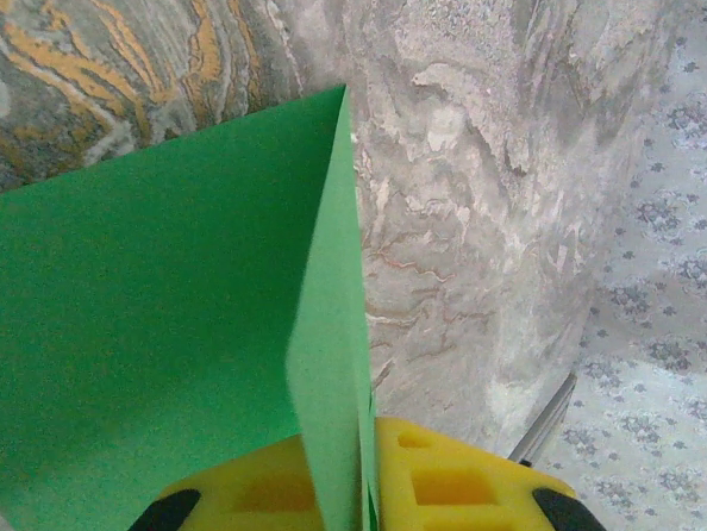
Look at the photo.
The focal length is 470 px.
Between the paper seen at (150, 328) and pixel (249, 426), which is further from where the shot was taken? pixel (249, 426)
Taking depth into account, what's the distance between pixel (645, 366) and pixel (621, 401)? about 6.4 cm
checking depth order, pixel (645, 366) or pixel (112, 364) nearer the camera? pixel (112, 364)
